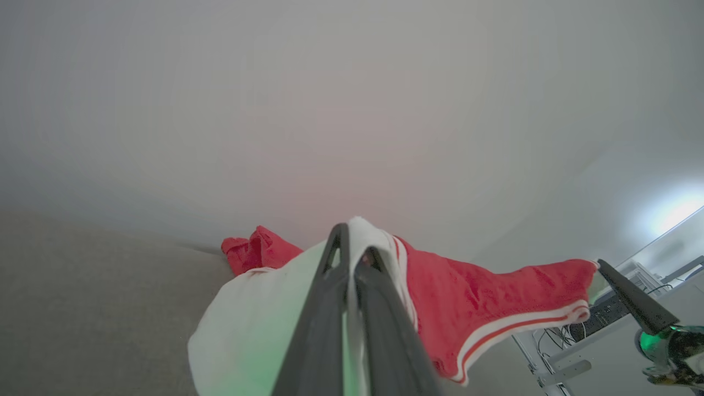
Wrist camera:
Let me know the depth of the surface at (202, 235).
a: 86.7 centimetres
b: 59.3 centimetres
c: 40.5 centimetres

c

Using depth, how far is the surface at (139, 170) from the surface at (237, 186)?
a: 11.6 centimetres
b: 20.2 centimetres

a

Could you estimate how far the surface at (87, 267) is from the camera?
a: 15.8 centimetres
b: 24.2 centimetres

b

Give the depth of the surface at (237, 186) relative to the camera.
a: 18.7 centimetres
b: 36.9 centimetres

b

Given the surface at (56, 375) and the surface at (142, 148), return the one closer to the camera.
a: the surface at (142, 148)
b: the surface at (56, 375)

b

